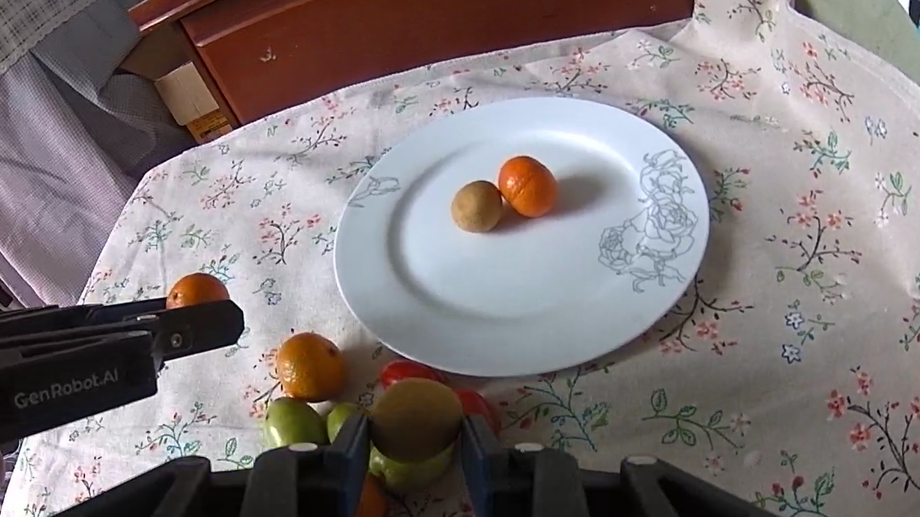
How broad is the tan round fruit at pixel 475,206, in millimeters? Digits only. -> 27
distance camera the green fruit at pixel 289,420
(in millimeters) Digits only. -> 218
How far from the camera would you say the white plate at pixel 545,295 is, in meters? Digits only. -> 0.239
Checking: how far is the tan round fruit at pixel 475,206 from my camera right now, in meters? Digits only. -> 0.262
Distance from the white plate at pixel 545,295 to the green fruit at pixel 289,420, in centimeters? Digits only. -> 13.0
